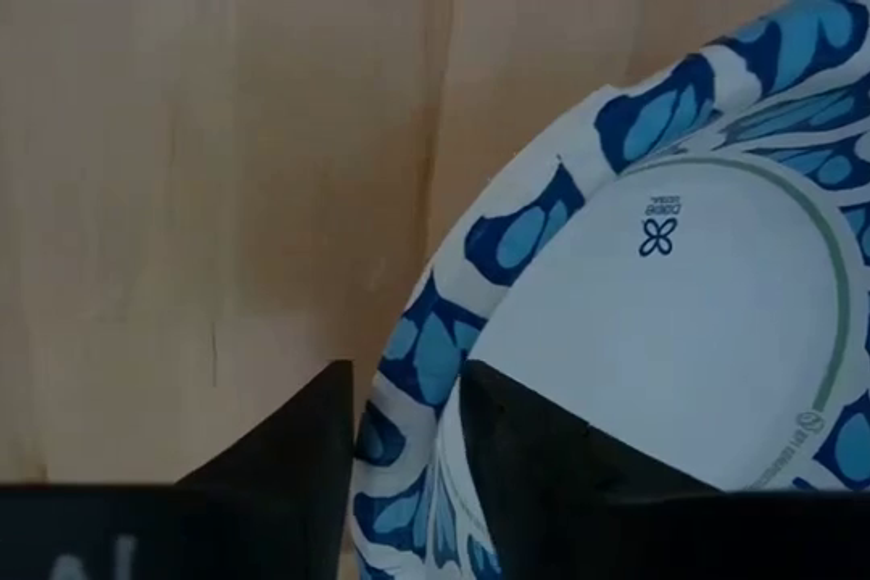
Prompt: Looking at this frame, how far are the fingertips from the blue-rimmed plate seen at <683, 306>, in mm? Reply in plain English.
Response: The distance separating the blue-rimmed plate seen at <683, 306> from the fingertips is 97 millimeters.

